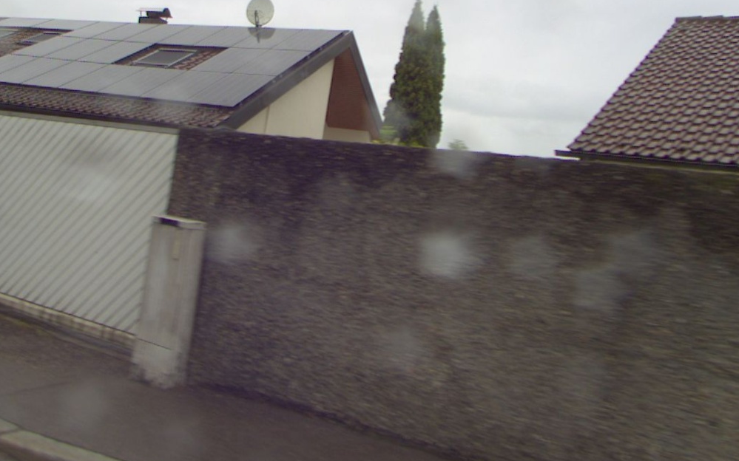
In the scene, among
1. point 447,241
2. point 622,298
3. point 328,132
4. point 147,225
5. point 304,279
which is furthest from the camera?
point 328,132

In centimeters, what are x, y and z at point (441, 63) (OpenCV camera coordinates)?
(144, -331, 1522)

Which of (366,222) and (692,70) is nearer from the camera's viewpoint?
(366,222)

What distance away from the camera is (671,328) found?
3.99m

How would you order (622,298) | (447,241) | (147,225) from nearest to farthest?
(622,298)
(447,241)
(147,225)

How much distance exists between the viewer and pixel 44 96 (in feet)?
48.5

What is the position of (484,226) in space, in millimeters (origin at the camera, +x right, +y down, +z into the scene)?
(652, -27, 4422)

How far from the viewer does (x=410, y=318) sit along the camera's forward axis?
179 inches

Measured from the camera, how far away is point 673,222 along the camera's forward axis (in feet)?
13.2

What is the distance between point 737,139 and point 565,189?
8765mm

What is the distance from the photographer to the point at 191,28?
19.2 meters

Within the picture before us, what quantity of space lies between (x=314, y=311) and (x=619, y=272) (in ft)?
6.02

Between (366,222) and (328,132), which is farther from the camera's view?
(328,132)

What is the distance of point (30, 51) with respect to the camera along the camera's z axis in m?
17.6

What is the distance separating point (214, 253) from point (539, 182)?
7.51 ft

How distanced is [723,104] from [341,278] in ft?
34.2

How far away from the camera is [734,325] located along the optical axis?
3881 mm

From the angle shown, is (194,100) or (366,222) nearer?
(366,222)

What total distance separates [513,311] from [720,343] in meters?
0.99

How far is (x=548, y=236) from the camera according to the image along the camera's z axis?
426 centimetres

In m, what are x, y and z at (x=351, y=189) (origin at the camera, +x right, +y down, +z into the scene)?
(-0.12, -0.26, 4.78)

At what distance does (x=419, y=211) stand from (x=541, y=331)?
97cm

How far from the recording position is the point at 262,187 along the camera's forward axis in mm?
5048
